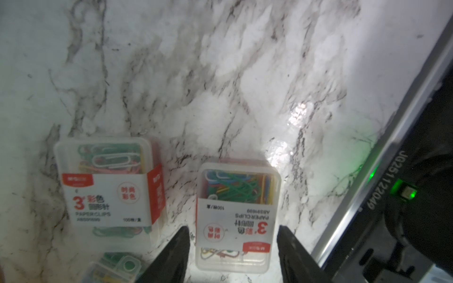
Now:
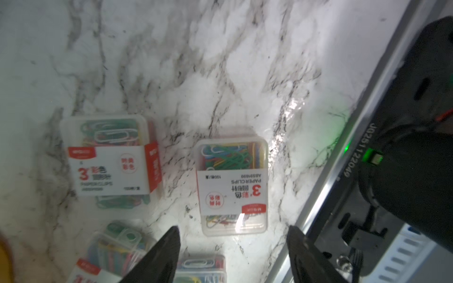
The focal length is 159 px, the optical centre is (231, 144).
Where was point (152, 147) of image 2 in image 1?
[155, 172]
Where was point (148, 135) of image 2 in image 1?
[151, 160]
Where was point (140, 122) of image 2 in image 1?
[143, 146]
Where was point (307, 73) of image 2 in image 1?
[330, 94]
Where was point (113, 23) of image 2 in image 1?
[118, 35]
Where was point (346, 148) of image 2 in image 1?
[370, 177]
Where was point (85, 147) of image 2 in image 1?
[82, 173]
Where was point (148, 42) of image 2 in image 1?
[155, 57]
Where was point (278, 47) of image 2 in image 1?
[300, 65]
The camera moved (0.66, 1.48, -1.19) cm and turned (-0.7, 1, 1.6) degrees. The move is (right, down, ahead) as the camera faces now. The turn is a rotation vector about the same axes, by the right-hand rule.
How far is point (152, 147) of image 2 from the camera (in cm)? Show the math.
Match in image 1: (155, 172)
Lens distortion: small
Without the rotation = (155, 172) rotated by (0.7, -1, -1.6) degrees = (153, 172)
Shift in y = 172 - 147 = 25 px
Pixels from centre = 172 - 144 = 28 px
Depth = (focal length · move down - pixels from centre · move ahead) / shift = (159 · 1.48 - 28 · (-1.19)) / 25 = (235.32 - (-33.32)) / 25 = 268.64 / 25 = 10.7 cm
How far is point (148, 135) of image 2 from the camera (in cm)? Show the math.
Match in image 1: (151, 160)
Lens distortion: small
Without the rotation = (151, 160) rotated by (0.7, -1, -1.6) degrees = (148, 160)
Shift in y = 160 - 135 = 25 px
Pixels from centre = 160 - 144 = 16 px
Depth = (focal length · move down - pixels from centre · move ahead) / shift = (159 · 1.48 - 16 · (-1.19)) / 25 = (235.32 - (-19.04)) / 25 = 254.36 / 25 = 10.2 cm
